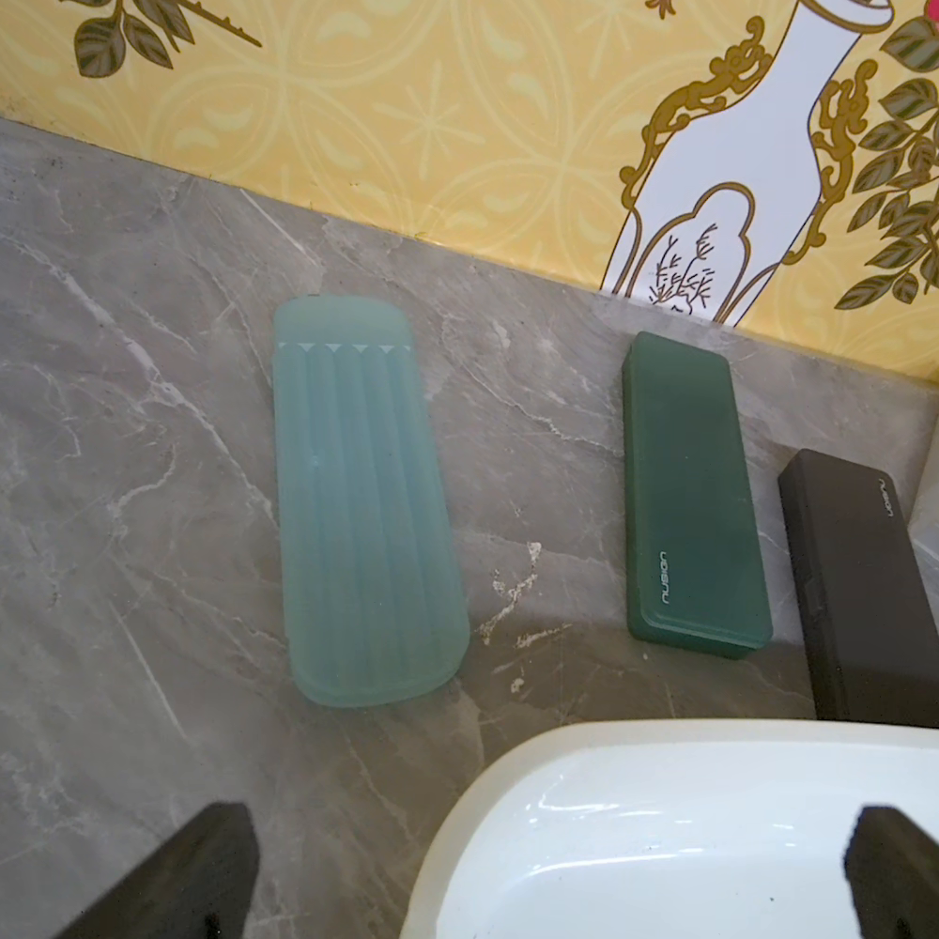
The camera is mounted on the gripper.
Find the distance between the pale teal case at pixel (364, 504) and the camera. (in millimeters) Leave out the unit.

311

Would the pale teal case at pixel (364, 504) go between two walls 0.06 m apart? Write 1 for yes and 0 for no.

0

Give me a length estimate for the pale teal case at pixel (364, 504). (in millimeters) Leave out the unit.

214

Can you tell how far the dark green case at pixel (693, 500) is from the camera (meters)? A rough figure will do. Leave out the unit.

0.35

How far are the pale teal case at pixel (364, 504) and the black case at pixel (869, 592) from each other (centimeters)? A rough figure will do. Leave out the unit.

27

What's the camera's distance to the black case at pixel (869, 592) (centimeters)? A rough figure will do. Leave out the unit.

35

